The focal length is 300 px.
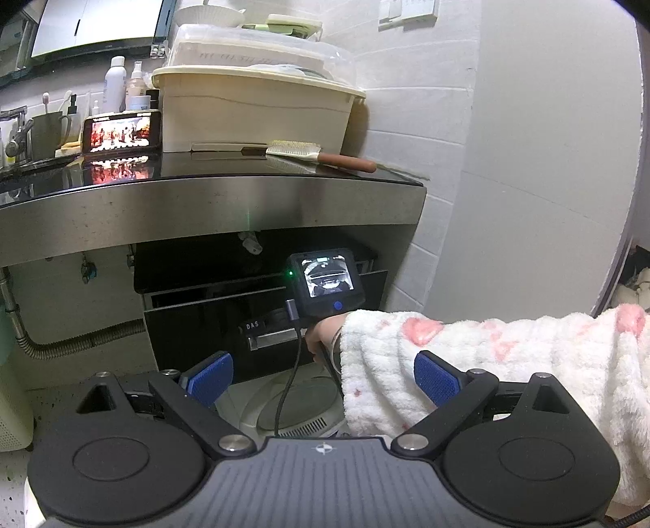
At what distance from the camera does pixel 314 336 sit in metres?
0.32

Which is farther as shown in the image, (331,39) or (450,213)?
(331,39)

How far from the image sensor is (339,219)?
0.43 m

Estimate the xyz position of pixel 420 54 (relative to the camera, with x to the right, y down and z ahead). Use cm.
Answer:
(17.9, -43.0, 42.9)

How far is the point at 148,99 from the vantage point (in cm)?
45.6

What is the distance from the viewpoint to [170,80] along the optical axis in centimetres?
36.9

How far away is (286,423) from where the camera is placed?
0.70 m

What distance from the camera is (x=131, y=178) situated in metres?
0.28

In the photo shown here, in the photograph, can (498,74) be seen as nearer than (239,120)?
Yes

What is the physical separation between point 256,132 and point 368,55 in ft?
1.09

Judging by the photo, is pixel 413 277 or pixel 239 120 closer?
pixel 239 120

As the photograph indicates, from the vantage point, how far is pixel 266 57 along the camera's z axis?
491 millimetres

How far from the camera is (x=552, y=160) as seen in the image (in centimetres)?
29.1

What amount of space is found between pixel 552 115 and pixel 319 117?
43.0 cm

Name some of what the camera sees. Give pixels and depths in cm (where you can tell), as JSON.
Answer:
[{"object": "wooden-handled brush", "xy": [309, 152], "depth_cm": 46.7}, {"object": "white appliance", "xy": [293, 410], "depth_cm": 68.5}, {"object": "fluffy white-and-pink sleeve", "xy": [467, 366]}, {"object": "cream lidded bin", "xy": [256, 106], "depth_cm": 47.2}, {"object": "flexible pipe", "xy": [81, 341], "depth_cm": 56.0}, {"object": "steel-fronted counter", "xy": [203, 203], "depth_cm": 31.9}]

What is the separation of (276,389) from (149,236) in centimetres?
43.2

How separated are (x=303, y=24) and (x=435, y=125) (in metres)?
0.44

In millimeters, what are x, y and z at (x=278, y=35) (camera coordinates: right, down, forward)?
(-96, -505, 458)
